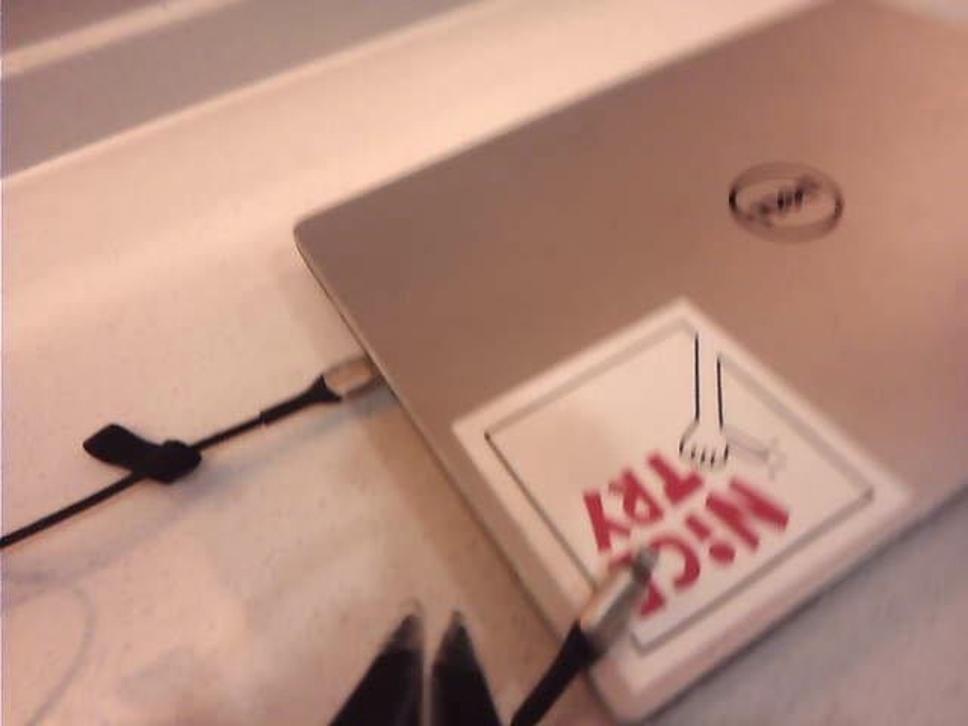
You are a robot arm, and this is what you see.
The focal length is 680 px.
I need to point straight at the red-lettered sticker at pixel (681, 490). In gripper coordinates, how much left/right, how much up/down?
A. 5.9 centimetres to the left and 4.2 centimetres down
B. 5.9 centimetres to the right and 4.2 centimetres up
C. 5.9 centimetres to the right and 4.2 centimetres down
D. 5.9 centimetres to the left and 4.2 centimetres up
C
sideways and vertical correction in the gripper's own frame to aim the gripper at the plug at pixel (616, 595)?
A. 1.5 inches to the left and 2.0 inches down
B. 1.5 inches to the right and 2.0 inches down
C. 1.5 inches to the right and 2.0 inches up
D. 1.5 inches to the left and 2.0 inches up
B
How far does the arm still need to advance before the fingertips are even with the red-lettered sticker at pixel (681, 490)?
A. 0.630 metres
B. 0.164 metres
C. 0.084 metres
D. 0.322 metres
C
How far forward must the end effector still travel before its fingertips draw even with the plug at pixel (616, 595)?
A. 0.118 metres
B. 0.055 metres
B
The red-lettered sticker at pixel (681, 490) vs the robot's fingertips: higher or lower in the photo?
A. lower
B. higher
B
